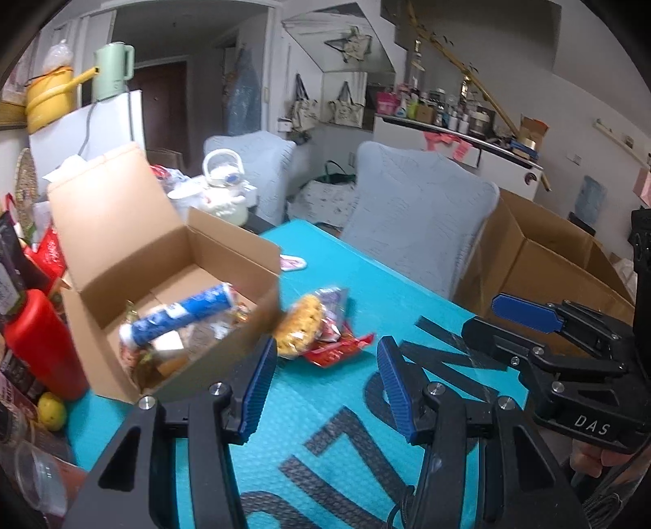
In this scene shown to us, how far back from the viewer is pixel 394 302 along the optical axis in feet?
1.337

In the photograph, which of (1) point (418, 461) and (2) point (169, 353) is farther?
(2) point (169, 353)

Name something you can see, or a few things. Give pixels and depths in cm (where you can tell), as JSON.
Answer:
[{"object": "yellow snack packet", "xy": [303, 326], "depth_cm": 27.7}, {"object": "open cardboard box", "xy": [122, 228], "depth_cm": 31.3}, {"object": "red packet", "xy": [338, 350], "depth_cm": 29.0}, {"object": "white teapot", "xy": [224, 191], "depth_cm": 51.1}, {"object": "red bottle", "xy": [41, 342]}, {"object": "lemon", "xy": [51, 411]}]

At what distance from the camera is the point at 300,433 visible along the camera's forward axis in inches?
9.35

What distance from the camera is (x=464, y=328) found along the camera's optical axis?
0.123 meters

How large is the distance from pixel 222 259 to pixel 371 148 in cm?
57.6

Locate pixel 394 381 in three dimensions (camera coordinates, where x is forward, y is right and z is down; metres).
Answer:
(0.088, 0.027, 0.041)

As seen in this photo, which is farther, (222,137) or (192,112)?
(192,112)

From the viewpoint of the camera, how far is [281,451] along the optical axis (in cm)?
21.8

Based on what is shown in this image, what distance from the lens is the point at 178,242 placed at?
39.3 centimetres

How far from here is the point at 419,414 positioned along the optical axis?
6.8 cm

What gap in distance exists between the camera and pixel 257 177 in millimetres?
703

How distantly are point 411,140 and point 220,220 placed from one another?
4.856 ft

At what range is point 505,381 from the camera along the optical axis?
27.0cm

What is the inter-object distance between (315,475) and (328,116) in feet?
8.447

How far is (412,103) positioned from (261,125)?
3.800 ft

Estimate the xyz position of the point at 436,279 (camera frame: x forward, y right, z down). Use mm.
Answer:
(656, 319, 13)

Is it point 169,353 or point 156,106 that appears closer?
point 169,353
